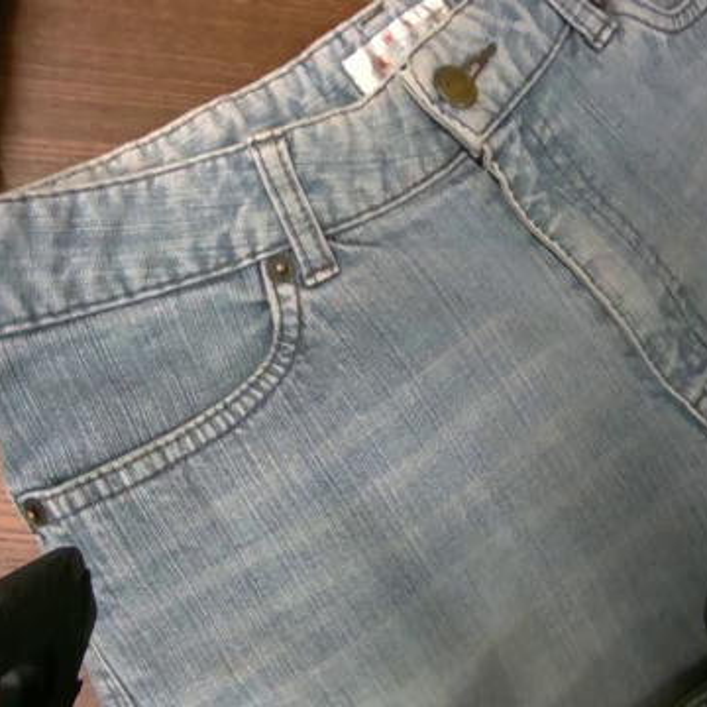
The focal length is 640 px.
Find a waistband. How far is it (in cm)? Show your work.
Location: (283, 163)
Edge pixels: (241, 90), (325, 279)
Span in the image = √((325 - 241)² + (279 - 90)²) = 207 px
Physical span ≈ 7.3 cm
Depth = focal length × physical span / span in the image = 640 × 7.3 / 207 = 22.6 cm
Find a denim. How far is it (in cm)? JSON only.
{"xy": [429, 360], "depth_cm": 23.2}
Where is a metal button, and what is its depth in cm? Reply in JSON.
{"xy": [279, 262], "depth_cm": 22.1}
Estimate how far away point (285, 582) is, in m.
0.213
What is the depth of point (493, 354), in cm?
23.6
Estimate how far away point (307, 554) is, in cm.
21.6
